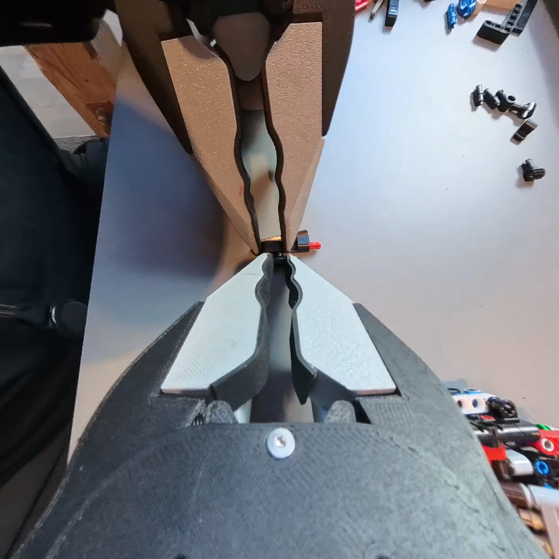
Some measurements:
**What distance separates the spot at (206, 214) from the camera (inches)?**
Roughly 6.4 inches.

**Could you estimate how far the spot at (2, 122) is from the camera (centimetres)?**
Looks like 17.4 centimetres.

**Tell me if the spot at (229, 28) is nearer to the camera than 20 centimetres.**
Yes

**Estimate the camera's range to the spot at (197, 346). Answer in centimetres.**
7.6 centimetres.

